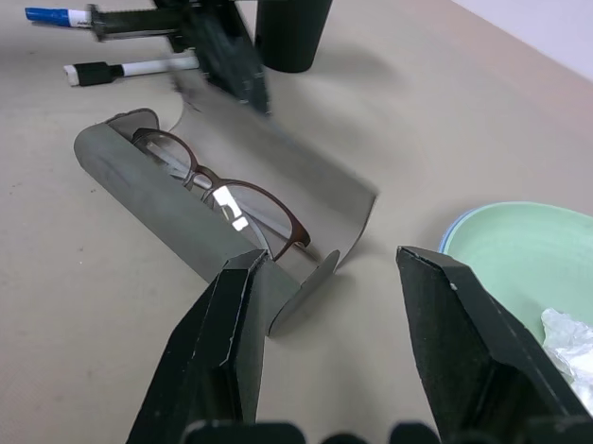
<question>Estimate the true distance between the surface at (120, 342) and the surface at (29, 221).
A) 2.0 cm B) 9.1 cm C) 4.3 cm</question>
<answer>B</answer>
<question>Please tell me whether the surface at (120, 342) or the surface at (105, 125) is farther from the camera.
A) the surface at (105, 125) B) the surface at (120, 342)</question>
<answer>A</answer>
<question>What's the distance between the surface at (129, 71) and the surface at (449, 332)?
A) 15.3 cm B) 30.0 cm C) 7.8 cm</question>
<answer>B</answer>
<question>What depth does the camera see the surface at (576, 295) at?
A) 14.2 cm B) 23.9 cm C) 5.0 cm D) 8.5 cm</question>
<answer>B</answer>
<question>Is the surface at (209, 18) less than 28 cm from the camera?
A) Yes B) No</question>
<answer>A</answer>
